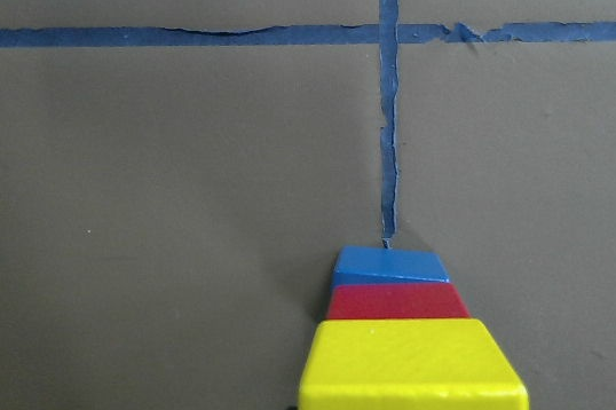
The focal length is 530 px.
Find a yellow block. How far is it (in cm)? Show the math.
Position in the image: (385, 369)
Endpoints: (305, 369), (512, 369)
Span in the image = 512 - 305 = 207 px
True span ≈ 5.4 cm
Depth = focal length × true span / span in the image = 530 × 5.4 / 207 = 13.8 cm
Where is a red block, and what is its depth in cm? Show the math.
Position in the image: (401, 300)
Endpoints: (331, 302), (461, 300)
Span in the image = √((461 - 331)² + (302 - 300)²) = 130 px
True span ≈ 4.9 cm
Depth = focal length × true span / span in the image = 530 × 4.9 / 130 = 20.0 cm
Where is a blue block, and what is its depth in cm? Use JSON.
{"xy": [360, 265], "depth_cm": 24.1}
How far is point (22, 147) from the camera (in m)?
0.28
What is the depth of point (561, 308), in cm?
27.7
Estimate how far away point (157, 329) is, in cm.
27.8
